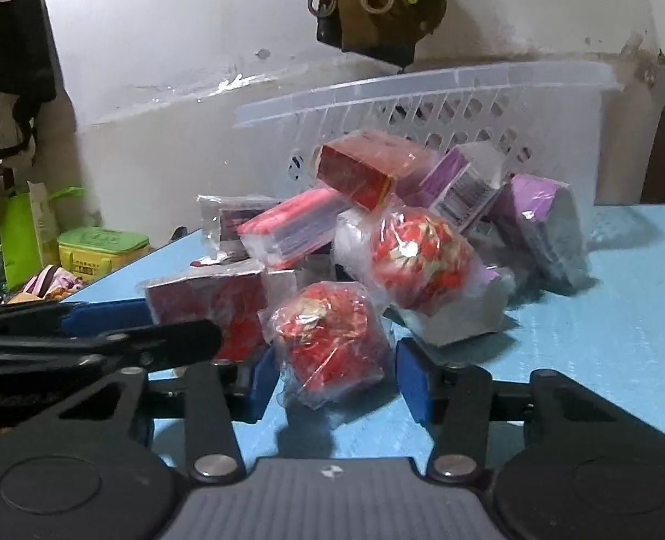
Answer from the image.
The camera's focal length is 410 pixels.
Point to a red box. [362, 171]
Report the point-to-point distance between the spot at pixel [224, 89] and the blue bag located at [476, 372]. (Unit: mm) There isn't a blue bag in this view.
